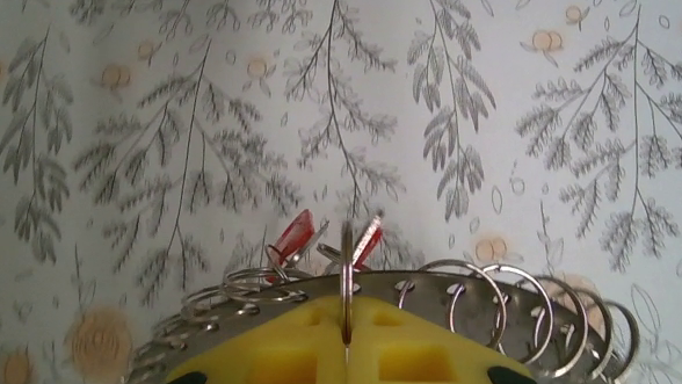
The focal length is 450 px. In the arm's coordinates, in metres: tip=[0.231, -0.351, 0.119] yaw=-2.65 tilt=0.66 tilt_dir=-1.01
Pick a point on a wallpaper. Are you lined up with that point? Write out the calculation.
Wallpaper: at (209, 57)
Where the gripper would land if lowered straight down: (358, 283)
Gap right in the picture ≈ -0.068 m
Gap up in the picture ≈ 0.103 m
Picture right, in the arm's axes = (cos(yaw), sin(yaw)) = (cos(-2.65), sin(-2.65)) = (-0.882, -0.472)
Picture up, in the arm's axes = (-sin(yaw), cos(yaw)) = (0.472, -0.882)
Move = gap right × picture right + gap up × picture up = -0.068 × (-0.882, -0.472) + 0.103 × (0.472, -0.882) = (0.109, -0.059) m
Goal = tip + move = (0.231, -0.351) + (0.109, -0.059) = (0.340, -0.410) m
Length of the move = √(0.109² + (-0.059)²) = 0.124 m
Lined up (within 0.02 m)? 0.124 ≥ 0.02, so no
